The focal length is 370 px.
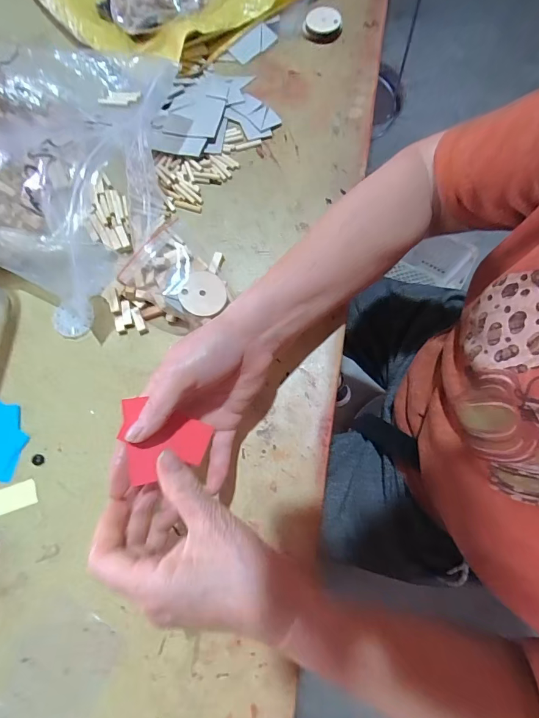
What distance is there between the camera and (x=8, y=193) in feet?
1.285

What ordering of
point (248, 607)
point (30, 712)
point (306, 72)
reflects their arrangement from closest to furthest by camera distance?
1. point (248, 607)
2. point (30, 712)
3. point (306, 72)

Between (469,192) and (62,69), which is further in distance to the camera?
(62,69)

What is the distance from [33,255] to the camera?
364 mm

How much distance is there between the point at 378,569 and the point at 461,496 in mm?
236

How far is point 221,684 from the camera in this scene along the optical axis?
0.288 meters

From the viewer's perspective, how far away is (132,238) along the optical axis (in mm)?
392

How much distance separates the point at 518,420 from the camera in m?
0.261

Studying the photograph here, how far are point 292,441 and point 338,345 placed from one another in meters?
0.099

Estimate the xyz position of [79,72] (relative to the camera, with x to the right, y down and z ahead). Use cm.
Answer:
(-18.2, -27.4, 36.1)

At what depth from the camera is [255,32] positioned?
0.464 m

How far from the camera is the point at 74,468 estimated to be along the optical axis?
344 millimetres

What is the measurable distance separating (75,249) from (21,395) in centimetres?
15.1

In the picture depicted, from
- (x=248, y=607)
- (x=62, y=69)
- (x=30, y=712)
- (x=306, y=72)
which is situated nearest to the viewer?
(x=248, y=607)

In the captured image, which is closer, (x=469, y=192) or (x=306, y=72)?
(x=469, y=192)

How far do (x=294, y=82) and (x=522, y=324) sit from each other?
0.393m

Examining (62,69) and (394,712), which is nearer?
(394,712)

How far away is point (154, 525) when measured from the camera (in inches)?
10.77

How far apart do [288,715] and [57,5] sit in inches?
30.20

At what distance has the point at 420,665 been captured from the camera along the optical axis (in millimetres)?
233

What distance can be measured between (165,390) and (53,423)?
0.550ft

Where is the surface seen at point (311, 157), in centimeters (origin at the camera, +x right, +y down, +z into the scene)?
(4.8, -23.1, 42.1)

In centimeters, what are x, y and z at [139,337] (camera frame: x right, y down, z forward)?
(-12.8, -2.1, 37.1)
